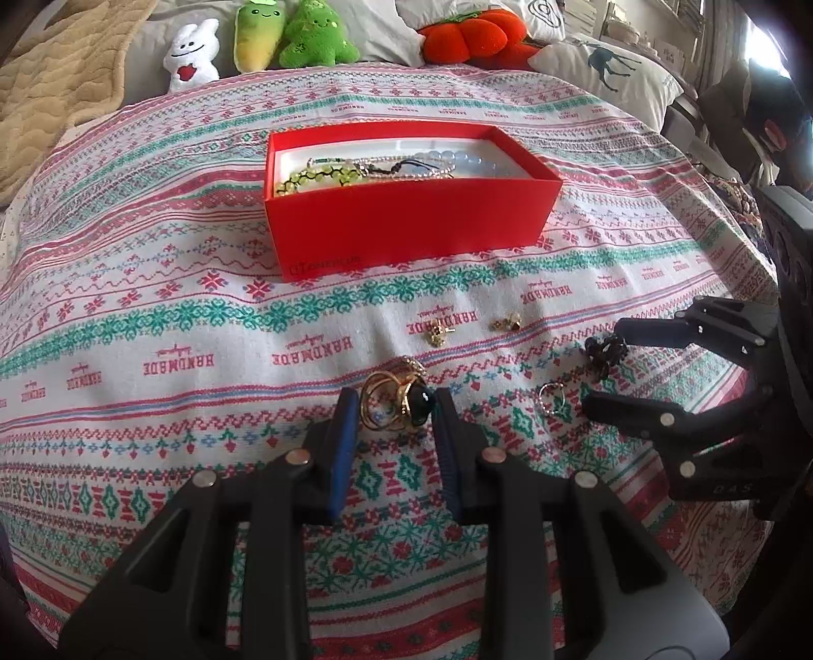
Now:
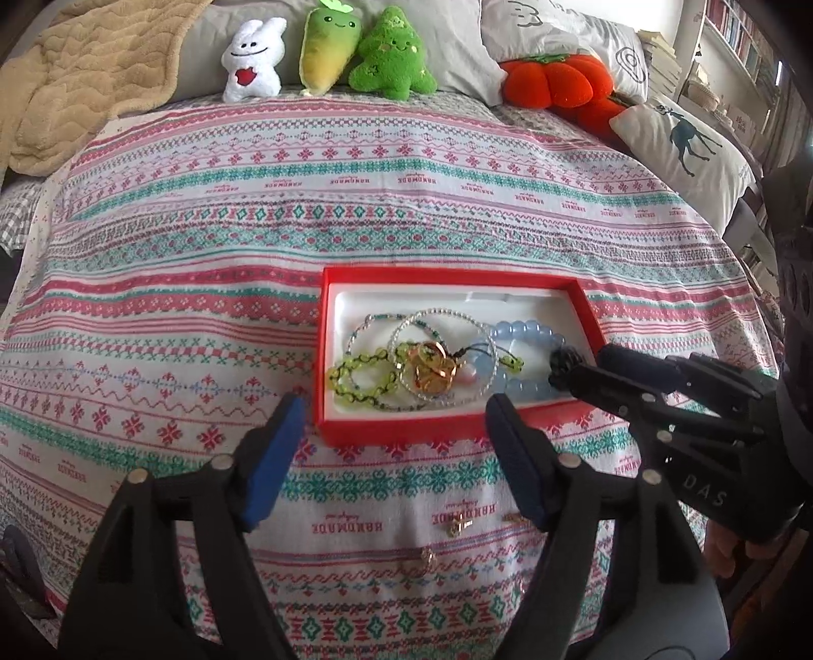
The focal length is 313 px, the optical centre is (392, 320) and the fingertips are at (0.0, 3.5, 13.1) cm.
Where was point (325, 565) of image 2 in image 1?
[290, 397]
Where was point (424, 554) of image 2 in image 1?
[408, 361]
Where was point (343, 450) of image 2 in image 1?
[301, 282]
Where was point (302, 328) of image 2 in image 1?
[256, 208]
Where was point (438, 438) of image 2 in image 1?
[396, 260]
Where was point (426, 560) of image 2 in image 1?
[412, 368]
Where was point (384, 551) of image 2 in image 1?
[359, 372]
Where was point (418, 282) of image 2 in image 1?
[354, 139]
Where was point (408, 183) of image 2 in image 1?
[339, 111]
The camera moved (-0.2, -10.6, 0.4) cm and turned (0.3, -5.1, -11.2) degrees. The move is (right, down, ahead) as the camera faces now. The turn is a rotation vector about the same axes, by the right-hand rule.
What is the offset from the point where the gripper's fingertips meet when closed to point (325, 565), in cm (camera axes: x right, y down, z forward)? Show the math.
Same point in image 1: (290, 397)
Lens distortion: too large to triangulate
Estimated depth ~ 12.7 cm
Right of the camera ~ -3.6 cm
Down from the camera ~ 13.2 cm
From the fingertips = (right, down, depth) - fingertips = (-3.6, 13.2, 12.7) - (0.0, 3.5, 13.1) = (-3.6, 9.7, -0.4) cm
If I closed now, would that point be between the fingertips? no
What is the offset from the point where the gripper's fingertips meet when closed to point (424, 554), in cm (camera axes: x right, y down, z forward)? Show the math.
Same point in image 1: (408, 361)
Lens distortion: too large to triangulate
Estimated depth ~ 13.7 cm
Right of the camera ~ 1.7 cm
Down from the camera ~ 13.0 cm
From the fingertips = (right, down, depth) - fingertips = (1.7, 13.0, 13.7) - (0.0, 3.5, 13.1) = (1.7, 9.5, 0.6) cm
If I closed now, would that point be between the fingertips? no
